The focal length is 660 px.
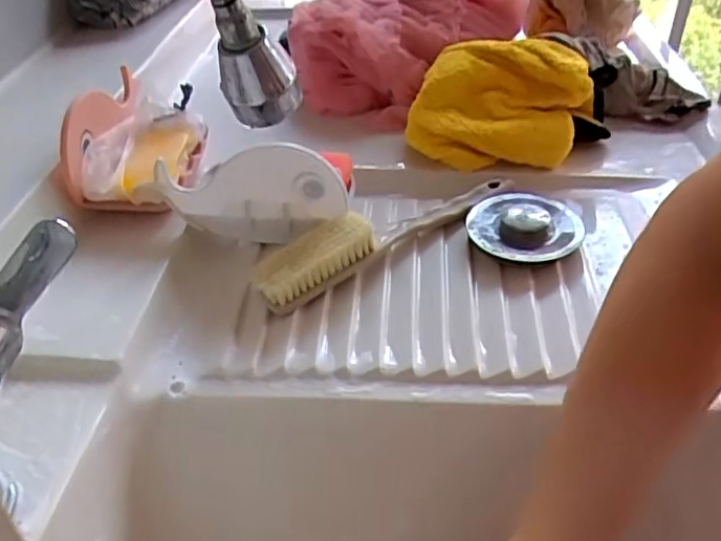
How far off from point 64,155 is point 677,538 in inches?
20.23

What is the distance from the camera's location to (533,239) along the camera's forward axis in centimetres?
48.2

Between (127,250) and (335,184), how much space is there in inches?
6.88

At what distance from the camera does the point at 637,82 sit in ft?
2.05

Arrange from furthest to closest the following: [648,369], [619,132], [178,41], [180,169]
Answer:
[178,41] → [619,132] → [180,169] → [648,369]

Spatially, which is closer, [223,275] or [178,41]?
[223,275]

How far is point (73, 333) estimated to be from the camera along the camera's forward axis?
0.43m

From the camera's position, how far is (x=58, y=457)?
1.191ft

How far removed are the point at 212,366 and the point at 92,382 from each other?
7.4 cm

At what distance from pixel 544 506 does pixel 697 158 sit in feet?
1.28

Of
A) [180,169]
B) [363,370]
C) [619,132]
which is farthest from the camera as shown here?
[619,132]

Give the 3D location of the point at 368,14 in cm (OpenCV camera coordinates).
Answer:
(0.7, -24.2, 62.8)

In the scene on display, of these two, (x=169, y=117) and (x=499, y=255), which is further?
(x=169, y=117)

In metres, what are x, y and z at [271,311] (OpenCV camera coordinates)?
(-0.062, 0.029, 0.461)

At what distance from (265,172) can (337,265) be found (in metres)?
0.09

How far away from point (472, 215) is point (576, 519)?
244mm

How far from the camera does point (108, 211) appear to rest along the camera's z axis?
51.6 centimetres

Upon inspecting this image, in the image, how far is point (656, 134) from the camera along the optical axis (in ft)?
1.99

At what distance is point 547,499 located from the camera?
0.32 meters

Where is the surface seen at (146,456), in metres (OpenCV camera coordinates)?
(-0.140, 0.122, 0.430)

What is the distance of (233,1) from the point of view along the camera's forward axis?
1.026 ft

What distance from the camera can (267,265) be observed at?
458mm

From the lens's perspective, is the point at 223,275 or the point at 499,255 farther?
the point at 223,275
